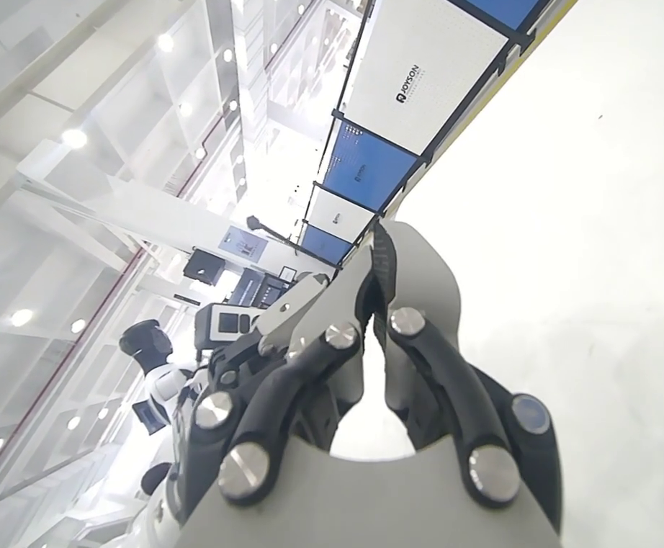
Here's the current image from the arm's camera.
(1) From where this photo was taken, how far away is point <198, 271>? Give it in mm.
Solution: Roughly 4913 millimeters from the viewpoint.
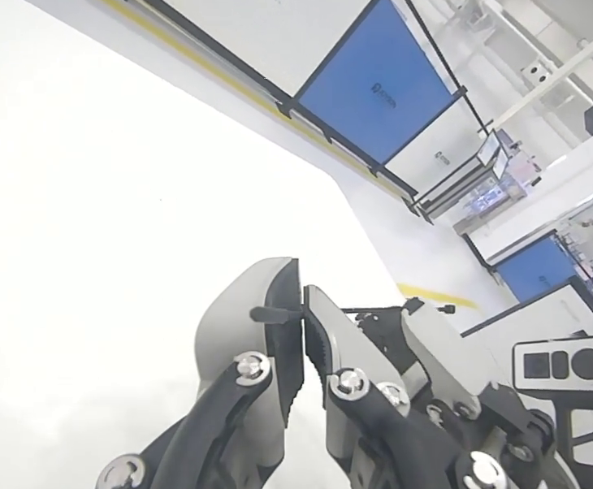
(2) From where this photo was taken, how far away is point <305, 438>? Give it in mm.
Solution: Roughly 275 millimeters from the viewpoint.
